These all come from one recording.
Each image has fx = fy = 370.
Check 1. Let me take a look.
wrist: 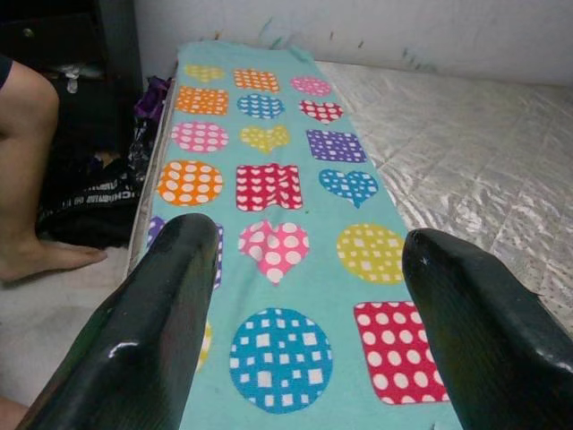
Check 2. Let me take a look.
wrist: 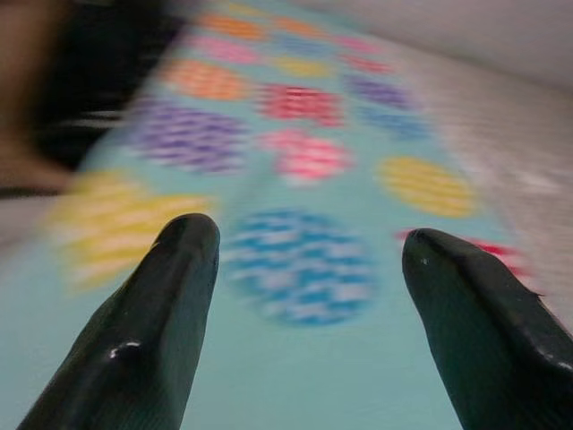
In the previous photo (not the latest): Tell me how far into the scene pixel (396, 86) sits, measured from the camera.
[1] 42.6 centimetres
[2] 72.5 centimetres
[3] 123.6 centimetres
3
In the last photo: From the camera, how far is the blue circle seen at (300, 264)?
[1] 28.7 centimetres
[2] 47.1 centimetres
1
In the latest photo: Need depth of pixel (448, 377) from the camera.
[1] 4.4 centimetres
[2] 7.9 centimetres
2
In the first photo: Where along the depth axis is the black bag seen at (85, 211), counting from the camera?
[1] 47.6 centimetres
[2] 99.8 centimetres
2
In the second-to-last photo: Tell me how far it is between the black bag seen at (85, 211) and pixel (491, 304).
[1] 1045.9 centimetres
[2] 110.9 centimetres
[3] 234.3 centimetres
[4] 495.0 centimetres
2
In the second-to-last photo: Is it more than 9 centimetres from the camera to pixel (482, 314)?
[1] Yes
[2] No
2
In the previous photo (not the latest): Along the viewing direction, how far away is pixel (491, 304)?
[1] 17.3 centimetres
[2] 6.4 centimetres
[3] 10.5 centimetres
2
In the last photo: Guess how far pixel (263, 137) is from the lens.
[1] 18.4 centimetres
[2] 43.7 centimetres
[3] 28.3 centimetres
2
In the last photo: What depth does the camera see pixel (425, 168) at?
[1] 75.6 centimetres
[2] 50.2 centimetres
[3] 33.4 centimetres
2
